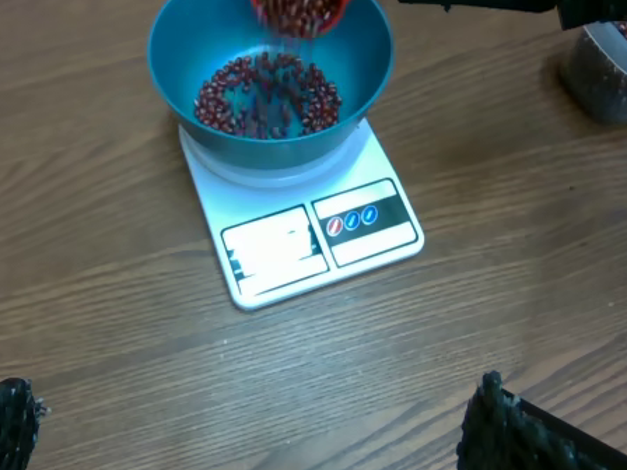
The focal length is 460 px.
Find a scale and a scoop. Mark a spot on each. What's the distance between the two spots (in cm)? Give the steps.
Scale: at (314, 223), depth: about 34.4 cm
Scoop: at (335, 20), depth: about 28.6 cm
Difference across the image: about 12.6 cm
Depth difference = 34.4 - 28.6 = 5.8 cm
Distance = sqrt(difference across the image^2 + depth difference^2) = sqrt(12.6^2 + 5.8^2) = 13.9 cm
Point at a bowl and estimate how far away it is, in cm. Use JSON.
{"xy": [207, 32], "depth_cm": 35.9}
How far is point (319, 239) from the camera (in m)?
0.341
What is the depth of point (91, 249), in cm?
36.1
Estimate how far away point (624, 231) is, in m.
0.359
